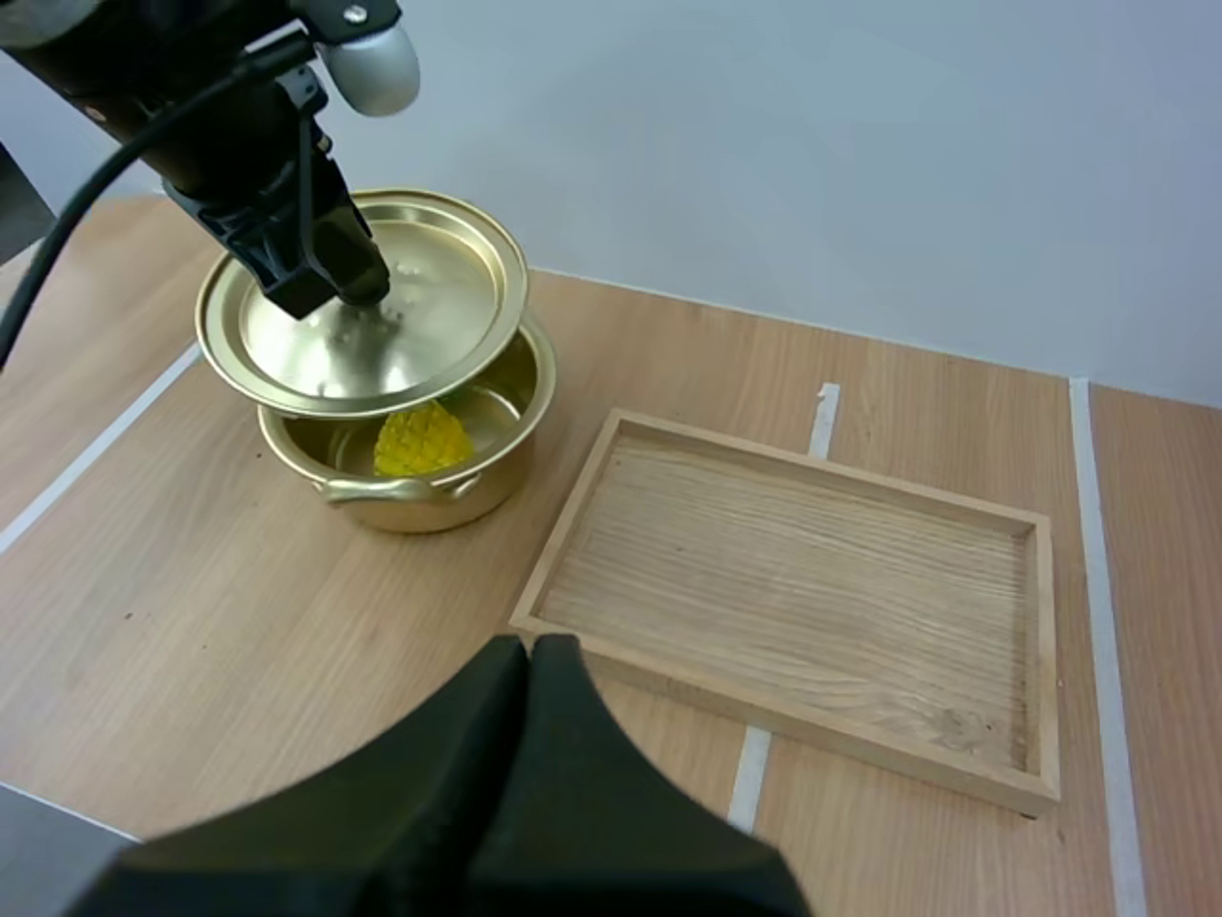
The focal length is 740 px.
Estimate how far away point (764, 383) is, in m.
0.515
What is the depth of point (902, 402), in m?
0.502
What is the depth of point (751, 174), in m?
0.481
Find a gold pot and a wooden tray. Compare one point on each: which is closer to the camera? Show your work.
Gold pot: pixel (503, 402), depth ≈ 46.2 cm
Wooden tray: pixel (854, 612), depth ≈ 39.2 cm
Comparison: 39.2 < 46.2
Answer: wooden tray
